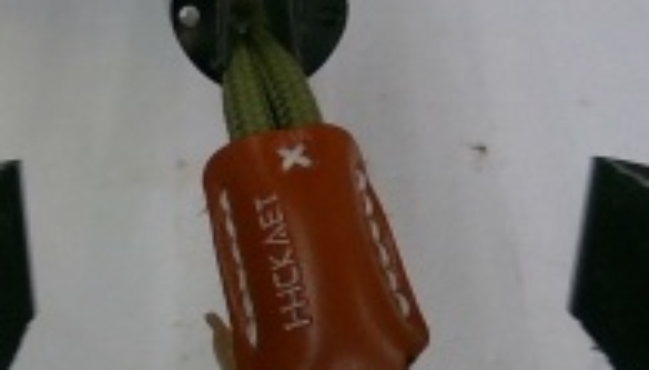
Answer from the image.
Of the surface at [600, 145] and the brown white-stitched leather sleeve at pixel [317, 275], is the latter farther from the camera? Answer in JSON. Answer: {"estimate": false}
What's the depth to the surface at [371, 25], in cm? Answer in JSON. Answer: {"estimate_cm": 32.2}
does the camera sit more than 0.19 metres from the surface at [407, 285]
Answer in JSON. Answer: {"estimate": false}
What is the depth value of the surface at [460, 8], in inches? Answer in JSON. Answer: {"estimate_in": 13.3}
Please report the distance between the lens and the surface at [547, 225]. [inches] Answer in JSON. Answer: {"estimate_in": 11.3}
